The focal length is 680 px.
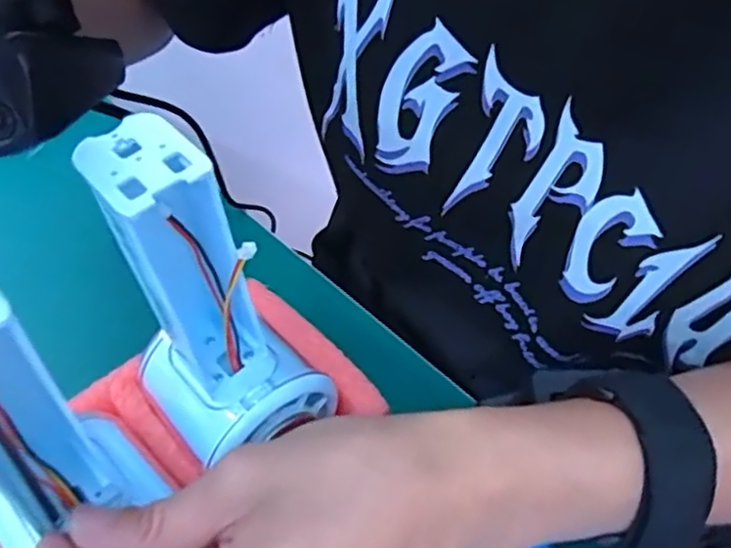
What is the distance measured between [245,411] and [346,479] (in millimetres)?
65

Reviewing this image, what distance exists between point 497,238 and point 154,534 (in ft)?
0.578

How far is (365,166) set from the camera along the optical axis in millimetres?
311

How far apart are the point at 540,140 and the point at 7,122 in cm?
17.5

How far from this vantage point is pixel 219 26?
0.298 metres

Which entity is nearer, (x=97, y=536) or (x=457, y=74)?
(x=97, y=536)

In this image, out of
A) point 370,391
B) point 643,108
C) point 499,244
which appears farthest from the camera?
point 499,244

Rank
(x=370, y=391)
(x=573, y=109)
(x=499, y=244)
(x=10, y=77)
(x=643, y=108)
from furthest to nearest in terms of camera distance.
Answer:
(x=499, y=244) → (x=370, y=391) → (x=573, y=109) → (x=643, y=108) → (x=10, y=77)

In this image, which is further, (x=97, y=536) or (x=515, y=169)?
(x=515, y=169)

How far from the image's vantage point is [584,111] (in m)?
0.232

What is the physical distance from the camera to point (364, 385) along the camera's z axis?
0.265 meters

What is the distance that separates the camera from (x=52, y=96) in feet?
0.634

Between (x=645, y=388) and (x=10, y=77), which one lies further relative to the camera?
(x=645, y=388)

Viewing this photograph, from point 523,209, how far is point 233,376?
0.131 metres

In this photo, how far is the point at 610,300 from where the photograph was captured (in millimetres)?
247

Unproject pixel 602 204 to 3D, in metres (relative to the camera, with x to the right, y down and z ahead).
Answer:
(0.085, -0.025, 0.245)

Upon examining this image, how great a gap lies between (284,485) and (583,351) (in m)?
0.156

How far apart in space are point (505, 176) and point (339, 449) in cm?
13.7

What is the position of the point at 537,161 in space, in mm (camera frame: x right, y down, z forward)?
(65, -42, 258)

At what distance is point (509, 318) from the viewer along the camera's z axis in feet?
1.009

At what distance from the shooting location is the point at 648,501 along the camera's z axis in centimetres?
20.2

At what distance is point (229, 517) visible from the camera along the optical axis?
0.182m

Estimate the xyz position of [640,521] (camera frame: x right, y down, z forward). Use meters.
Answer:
(0.082, 0.074, 0.204)
